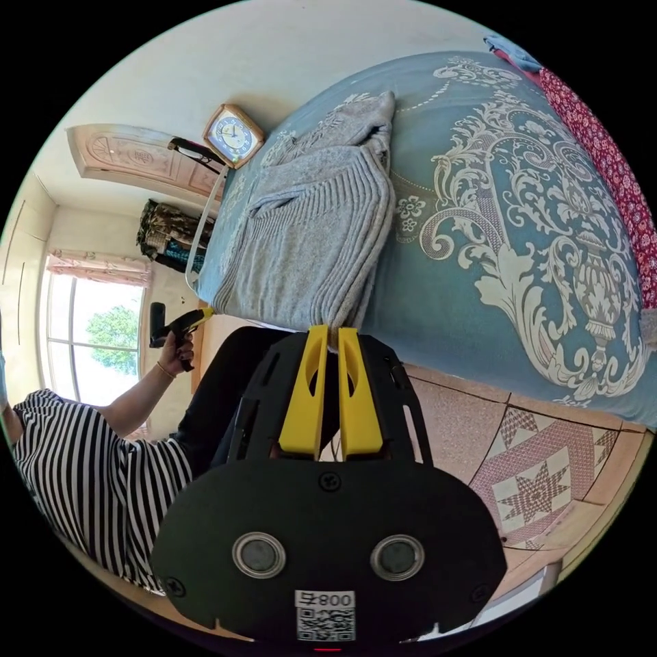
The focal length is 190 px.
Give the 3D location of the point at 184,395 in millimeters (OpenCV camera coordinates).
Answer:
(-2557, 1090, 2656)

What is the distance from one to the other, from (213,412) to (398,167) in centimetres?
56.8

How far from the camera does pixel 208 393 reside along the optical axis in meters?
0.373

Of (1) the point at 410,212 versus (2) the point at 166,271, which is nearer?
(1) the point at 410,212

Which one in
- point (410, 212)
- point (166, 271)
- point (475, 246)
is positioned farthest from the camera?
point (166, 271)

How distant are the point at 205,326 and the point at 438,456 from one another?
3237mm

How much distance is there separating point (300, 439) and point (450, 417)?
2.303 feet

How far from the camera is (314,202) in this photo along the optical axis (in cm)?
27.7

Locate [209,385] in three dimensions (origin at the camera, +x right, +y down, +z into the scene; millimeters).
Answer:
(-283, 121, 382)

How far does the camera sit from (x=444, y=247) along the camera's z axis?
0.162 m

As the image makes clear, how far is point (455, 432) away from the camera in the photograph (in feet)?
1.750

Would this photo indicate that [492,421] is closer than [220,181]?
Yes

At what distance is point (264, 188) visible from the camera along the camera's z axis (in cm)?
44.4

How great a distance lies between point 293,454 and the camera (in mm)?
58

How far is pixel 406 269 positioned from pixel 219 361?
431mm

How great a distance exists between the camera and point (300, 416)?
68 millimetres

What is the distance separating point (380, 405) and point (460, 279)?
14.9 centimetres

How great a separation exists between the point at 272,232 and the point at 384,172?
0.254 m

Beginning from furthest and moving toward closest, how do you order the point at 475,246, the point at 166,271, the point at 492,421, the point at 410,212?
the point at 166,271 > the point at 492,421 > the point at 410,212 > the point at 475,246

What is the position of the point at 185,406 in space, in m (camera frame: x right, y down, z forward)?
(-2.583, 1.300, 2.657)

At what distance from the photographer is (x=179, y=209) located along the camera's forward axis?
4.856 ft

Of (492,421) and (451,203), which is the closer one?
(451,203)

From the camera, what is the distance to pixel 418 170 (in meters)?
0.182
